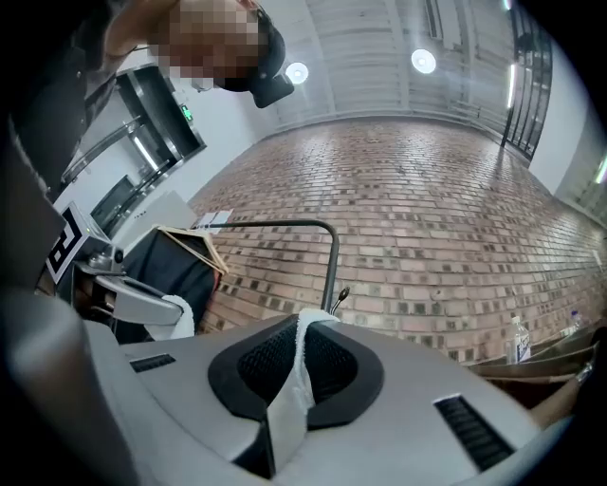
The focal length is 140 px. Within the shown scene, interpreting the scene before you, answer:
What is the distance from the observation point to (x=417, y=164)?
3.133 ft

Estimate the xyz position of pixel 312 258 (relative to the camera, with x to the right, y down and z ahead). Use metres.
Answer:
(0.038, 0.083, 0.690)

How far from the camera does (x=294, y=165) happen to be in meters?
1.45

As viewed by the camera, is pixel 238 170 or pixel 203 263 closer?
pixel 203 263

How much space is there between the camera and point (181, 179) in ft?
5.84

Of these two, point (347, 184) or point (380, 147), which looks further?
point (380, 147)

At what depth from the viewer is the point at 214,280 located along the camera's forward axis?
0.71m

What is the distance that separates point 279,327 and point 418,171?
1.38m

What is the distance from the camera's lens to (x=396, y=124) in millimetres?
1820

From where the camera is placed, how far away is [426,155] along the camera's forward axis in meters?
1.03

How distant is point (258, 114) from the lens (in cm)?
306.2

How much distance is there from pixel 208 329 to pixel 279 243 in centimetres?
60.5

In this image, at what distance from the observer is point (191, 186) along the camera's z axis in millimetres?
1956

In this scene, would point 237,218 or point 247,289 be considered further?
point 237,218

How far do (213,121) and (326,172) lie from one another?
2.82 m

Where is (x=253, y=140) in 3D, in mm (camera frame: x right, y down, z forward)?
(-1323, -2614, 3145)

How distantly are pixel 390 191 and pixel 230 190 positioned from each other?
1625 mm

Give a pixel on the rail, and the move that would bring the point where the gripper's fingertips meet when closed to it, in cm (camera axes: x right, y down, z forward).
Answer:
(264,223), offset (-17.8, -13.5, 52.7)
